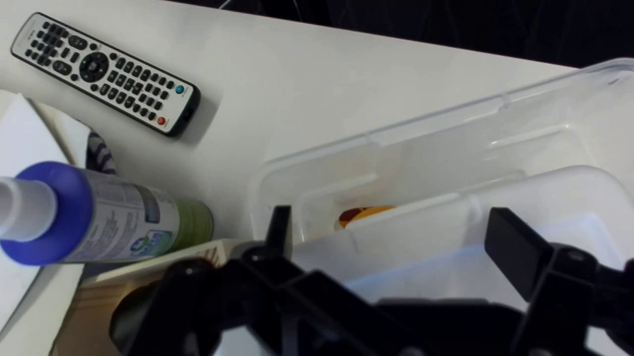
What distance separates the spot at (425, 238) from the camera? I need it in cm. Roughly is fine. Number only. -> 16
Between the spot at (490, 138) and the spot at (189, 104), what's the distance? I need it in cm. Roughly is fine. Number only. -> 24
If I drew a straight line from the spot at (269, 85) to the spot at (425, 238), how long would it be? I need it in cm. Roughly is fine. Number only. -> 21
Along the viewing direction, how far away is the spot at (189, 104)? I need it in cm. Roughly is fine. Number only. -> 31
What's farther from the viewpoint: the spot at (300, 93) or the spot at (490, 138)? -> spot at (300, 93)
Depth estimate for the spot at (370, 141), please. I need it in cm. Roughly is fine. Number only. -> 18
